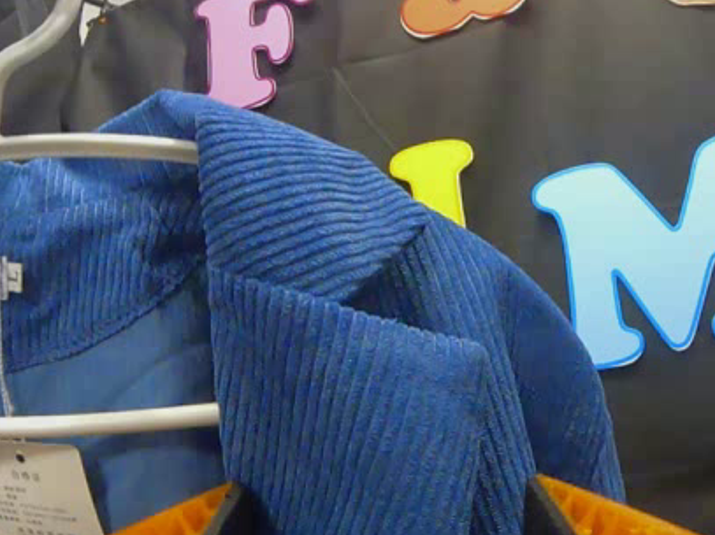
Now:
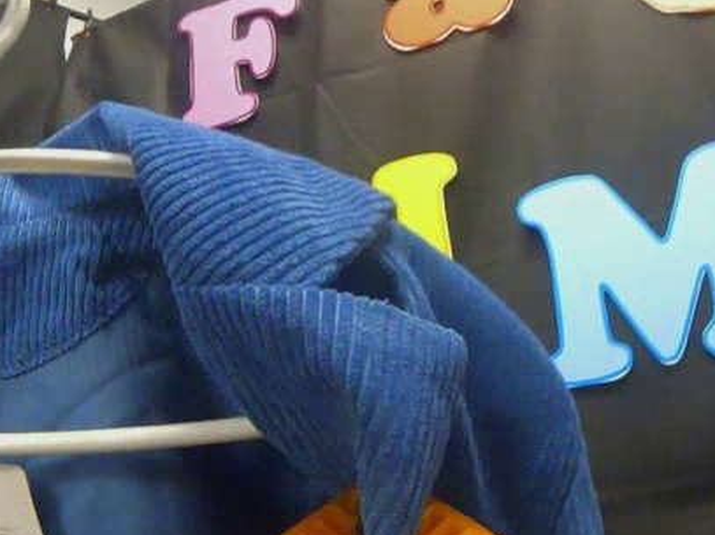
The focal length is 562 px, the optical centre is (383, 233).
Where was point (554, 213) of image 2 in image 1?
[568, 200]
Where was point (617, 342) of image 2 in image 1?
[629, 328]
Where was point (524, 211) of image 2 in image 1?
[539, 198]
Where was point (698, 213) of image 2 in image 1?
[709, 202]
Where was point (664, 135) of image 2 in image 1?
[677, 126]
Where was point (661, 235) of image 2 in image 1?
[673, 224]
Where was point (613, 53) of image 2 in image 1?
[628, 44]
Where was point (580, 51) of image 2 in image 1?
[596, 42]
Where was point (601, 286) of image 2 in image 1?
[613, 272]
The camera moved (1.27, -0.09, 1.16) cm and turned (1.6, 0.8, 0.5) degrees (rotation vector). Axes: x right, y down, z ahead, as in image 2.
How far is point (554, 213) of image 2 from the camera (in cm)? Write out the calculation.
Same point in image 1: (568, 200)
Lens distortion: small
With the camera's turn undone = (568, 200) rotated by (-1.6, -0.8, -0.5) degrees = (559, 214)
Shift in x = 559 - 554 = 5 px, too small to triangulate
Depth by eye ≈ 71.1 cm
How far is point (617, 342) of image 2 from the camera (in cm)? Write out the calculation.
Same point in image 1: (629, 328)
Lens distortion: too large to triangulate
Depth by eye ≈ 64.5 cm
